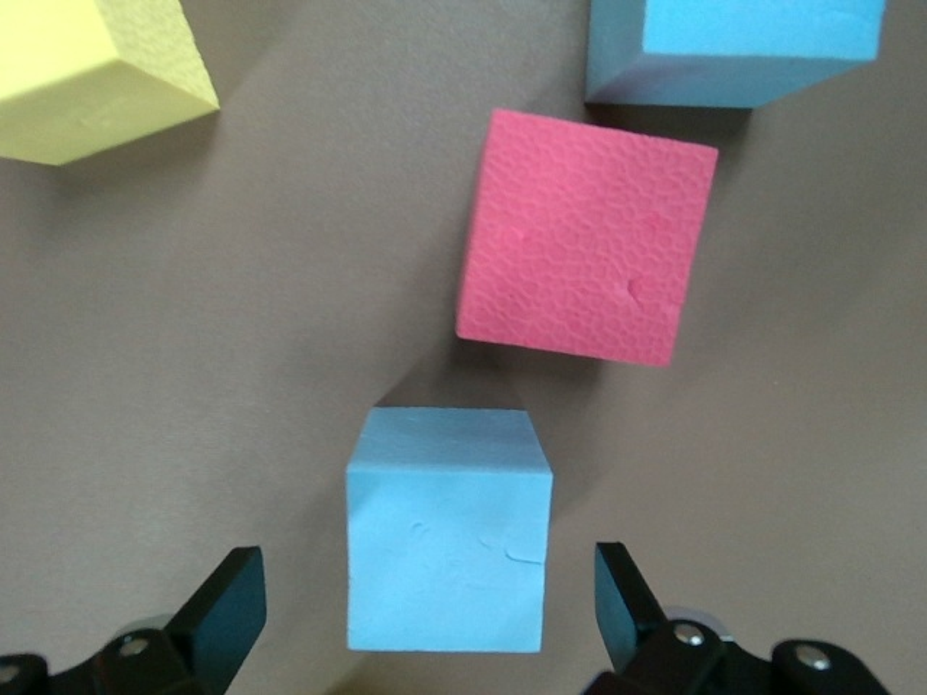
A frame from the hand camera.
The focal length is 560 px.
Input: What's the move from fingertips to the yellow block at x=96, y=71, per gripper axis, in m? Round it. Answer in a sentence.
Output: The arm brings its fingertips to the yellow block at x=96, y=71 by translating the gripper 0.08 m left, 0.13 m up and 0.01 m back.
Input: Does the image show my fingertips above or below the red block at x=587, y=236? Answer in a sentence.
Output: In the image, the fingertips are below the red block at x=587, y=236.
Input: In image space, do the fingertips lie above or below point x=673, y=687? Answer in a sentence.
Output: The fingertips appear above point x=673, y=687 in the picture.
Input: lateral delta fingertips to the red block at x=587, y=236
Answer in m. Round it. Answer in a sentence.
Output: The TCP must translate sideways to align with the red block at x=587, y=236, by 0.04 m right.
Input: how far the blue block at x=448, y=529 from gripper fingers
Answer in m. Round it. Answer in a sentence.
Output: The straight-line distance between the gripper tips and the blue block at x=448, y=529 is 0.01 m.
